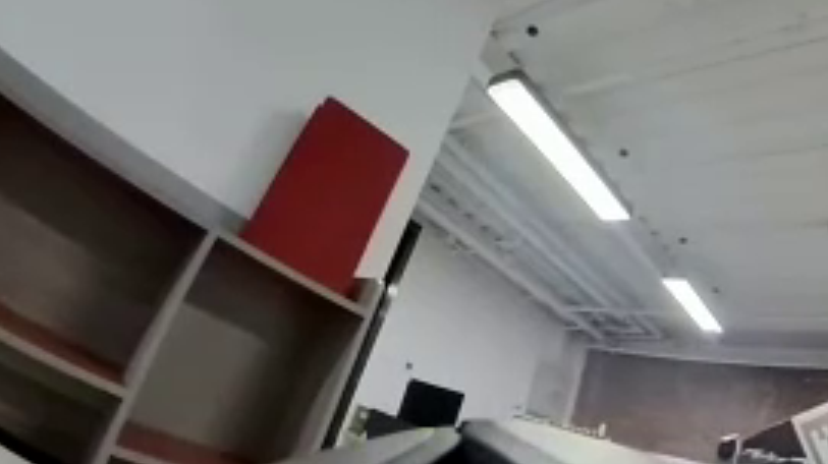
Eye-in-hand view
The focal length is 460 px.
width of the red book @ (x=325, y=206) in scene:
0.16 m
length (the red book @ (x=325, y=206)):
0.25 m
